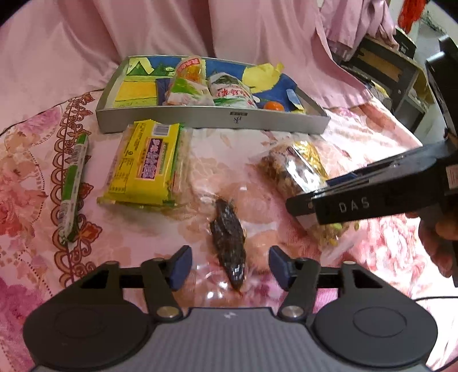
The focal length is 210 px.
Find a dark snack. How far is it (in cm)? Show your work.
Position in the image: (229, 243)
Edges: (215, 248), (245, 240)
Size in pixels = sqrt((245 - 215)^2 + (248 - 240)^2) = 31 px
Actual size: about 2.6 cm
Distance = focal length * actual size / size in pixels = 210 * 2.6 / 31 = 17.6 cm
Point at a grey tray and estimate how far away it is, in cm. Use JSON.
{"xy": [212, 119], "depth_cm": 26.1}
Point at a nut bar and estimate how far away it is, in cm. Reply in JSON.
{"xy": [298, 177], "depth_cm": 20.6}
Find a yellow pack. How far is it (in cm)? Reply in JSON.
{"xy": [146, 167], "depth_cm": 17.0}
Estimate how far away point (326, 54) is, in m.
0.438
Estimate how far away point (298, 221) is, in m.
0.208
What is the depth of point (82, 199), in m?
0.166
